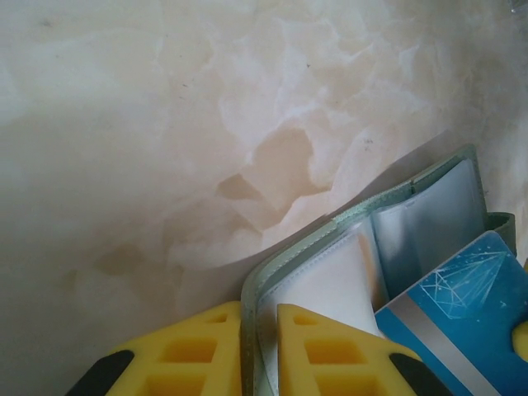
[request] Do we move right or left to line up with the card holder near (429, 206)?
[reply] Right.
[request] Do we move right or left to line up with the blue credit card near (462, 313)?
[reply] Right.
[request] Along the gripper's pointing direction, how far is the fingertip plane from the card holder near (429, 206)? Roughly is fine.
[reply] Approximately 6 cm.
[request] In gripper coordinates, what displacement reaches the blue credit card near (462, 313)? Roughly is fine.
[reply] 8 cm right, 2 cm down, 2 cm forward.
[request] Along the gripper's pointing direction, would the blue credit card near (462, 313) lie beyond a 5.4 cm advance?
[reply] Nope.
